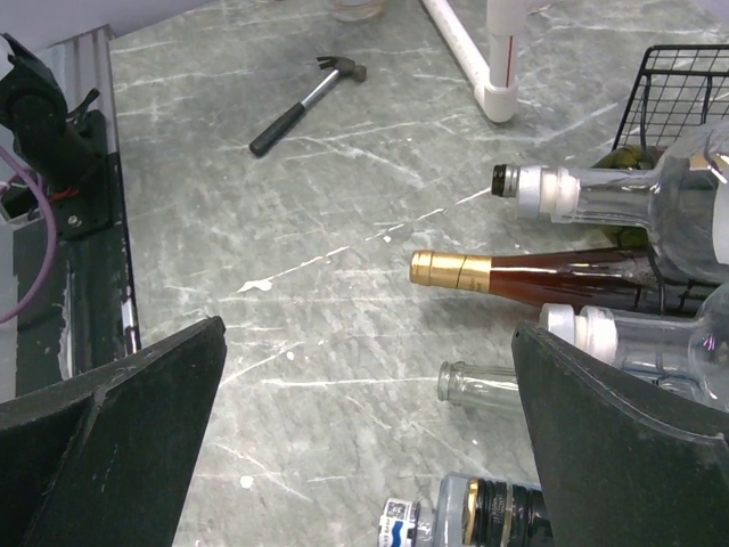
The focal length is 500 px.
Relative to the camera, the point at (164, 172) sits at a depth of 0.583 m.
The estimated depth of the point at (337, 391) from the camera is 0.416 m.
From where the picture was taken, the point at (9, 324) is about 0.513 m away.
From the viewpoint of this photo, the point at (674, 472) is 0.062 m away.
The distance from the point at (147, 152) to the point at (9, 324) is 0.240 m.
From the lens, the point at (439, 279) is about 0.385 m away.
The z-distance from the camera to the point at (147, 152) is 0.606 m.
